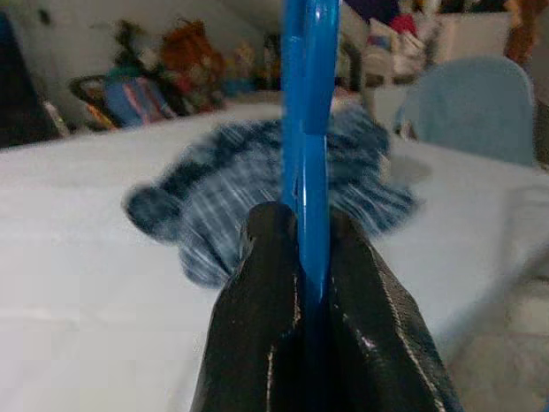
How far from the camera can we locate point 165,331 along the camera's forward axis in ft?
0.903

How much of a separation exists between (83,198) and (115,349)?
0.311 m

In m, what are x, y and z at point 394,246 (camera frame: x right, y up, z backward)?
(0.120, -0.041, -0.356)

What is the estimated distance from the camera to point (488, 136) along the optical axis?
36.64 inches

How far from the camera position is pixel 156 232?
0.395 meters

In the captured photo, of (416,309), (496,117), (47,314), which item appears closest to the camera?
(416,309)

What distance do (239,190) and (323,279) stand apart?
28.7 centimetres

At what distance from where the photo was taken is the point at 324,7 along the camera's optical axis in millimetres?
74

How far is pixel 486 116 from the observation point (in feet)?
3.028

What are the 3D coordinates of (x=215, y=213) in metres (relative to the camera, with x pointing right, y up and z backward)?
(-0.056, -0.007, -0.336)

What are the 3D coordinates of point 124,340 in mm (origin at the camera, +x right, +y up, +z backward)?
(-114, -102, -270)

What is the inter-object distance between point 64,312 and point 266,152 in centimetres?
24.9

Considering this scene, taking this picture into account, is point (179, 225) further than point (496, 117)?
No

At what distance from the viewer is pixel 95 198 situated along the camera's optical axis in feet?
1.651

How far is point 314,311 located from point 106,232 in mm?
401

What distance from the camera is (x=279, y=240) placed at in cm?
7.3

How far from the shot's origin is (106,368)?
0.249 meters

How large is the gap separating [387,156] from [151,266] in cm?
31.5

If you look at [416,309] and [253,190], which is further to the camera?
[253,190]

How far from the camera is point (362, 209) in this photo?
0.386 meters

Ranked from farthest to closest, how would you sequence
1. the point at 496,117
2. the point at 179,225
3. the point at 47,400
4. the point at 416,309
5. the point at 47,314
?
the point at 496,117 > the point at 179,225 > the point at 47,314 > the point at 47,400 > the point at 416,309

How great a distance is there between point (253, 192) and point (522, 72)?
0.917 meters
